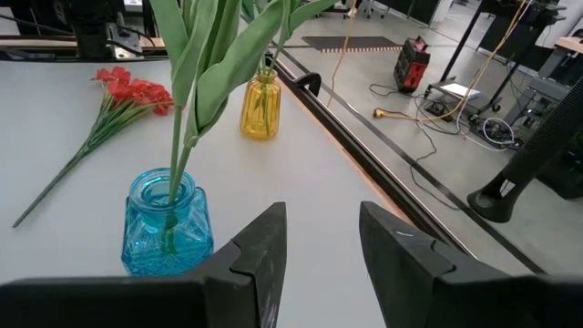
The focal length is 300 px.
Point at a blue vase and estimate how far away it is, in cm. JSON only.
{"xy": [168, 223], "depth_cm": 22.6}
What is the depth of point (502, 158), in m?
2.647
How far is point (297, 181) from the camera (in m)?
0.447
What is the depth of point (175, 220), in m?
0.228
